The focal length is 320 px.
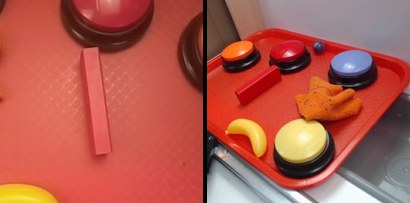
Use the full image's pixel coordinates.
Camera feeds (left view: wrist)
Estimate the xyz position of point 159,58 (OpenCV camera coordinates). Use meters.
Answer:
(0.058, -0.043, 0.335)

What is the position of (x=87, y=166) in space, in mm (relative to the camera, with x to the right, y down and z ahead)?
(-13, 62, 306)

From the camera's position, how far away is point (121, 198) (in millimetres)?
303

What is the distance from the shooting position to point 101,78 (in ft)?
1.008

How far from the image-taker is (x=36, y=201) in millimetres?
277

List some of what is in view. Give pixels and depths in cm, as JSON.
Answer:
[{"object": "small smooth red rectangular block", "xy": [96, 101], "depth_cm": 30.2}, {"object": "large red plastic tray", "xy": [194, 174], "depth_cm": 31.6}]

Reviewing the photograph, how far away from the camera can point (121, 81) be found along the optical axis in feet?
1.071

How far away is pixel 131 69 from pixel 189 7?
0.091 meters

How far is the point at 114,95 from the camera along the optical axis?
0.323 meters

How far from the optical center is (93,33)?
0.316 metres

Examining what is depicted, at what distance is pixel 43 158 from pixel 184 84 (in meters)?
0.159

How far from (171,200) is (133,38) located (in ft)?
0.537

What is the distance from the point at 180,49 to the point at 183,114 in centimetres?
6.4

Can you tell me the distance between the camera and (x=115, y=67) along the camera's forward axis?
0.329 m

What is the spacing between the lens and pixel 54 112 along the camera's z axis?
313mm
